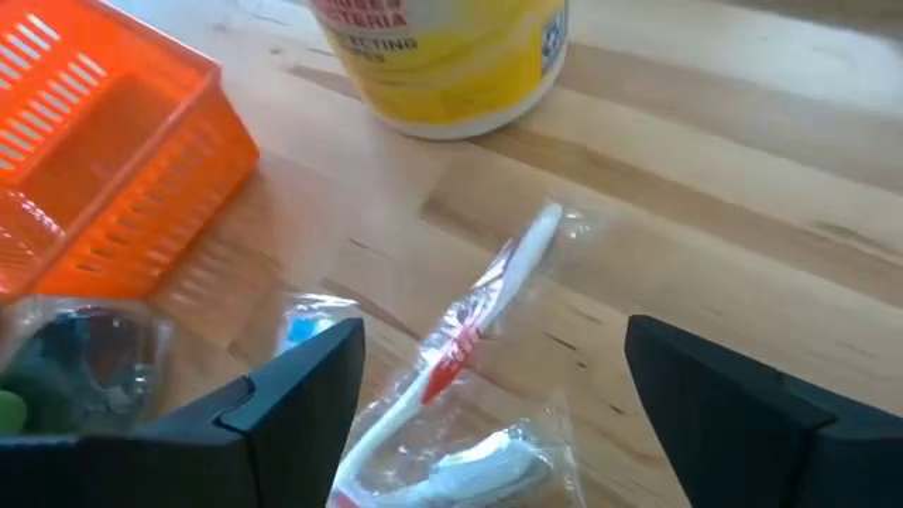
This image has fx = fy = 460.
how far should the hand go to the side and up or down to be in front of the toothbrush seen at column 438, row 376
1.9 centimetres left and 4.9 centimetres down should do it.
If we only count the gripper's forward direction, how far is the toothbrush seen at column 438, row 376 from the fingertips?
That'd be 5.0 centimetres.
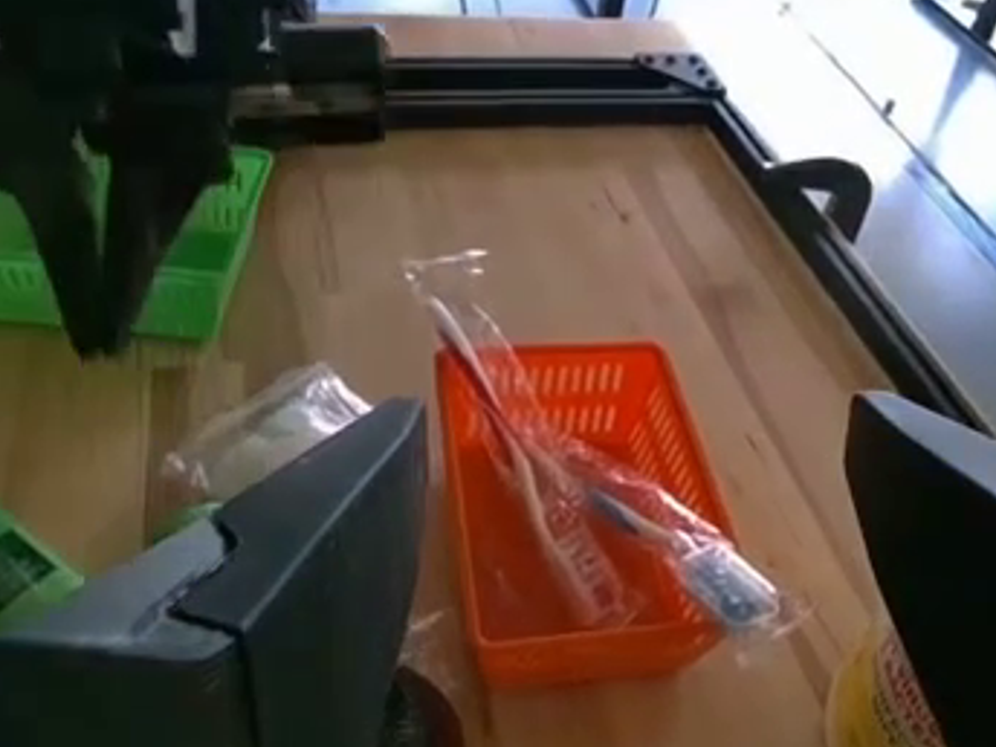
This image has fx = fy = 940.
If we only count the gripper's forward direction, how far is the orange tray seen at column 609, row 392 from the fingertips?
That'd be 31.8 centimetres.
